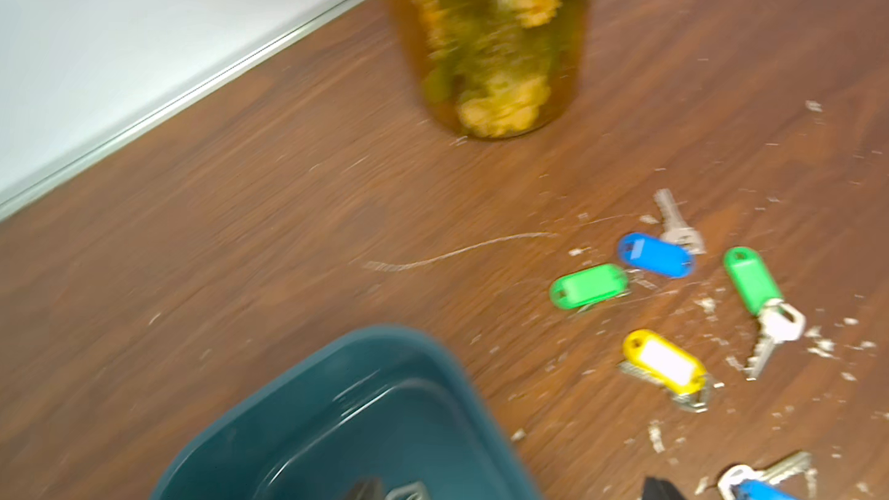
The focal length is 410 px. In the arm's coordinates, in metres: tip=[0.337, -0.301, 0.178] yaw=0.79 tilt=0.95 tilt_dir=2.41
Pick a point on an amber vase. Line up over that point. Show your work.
Amber vase: pixel (487, 44)
Where the gripper would land: (521, 482)
Error right in the image ≈ -0.014 m
Error up in the image ≈ 0.234 m
Image right, in the arm's axes = (cos(yaw), sin(yaw)) = (cos(0.79), sin(0.79)) = (0.704, 0.710)
Image up, in the arm's axes = (-sin(yaw), cos(yaw)) = (-0.710, 0.704)
Move = error right × image right + error up × image up = -0.014 × (0.704, 0.710) + 0.234 × (-0.710, 0.704) = (-0.176, 0.155) m
Goal = tip + move = (0.337, -0.301) + (-0.176, 0.155) = (0.161, -0.146) m
Length of the move = √((-0.176)² + 0.155²) = 0.235 m
Lined up before the move (within 0.02 m)? 0.235 ≥ 0.02, so no
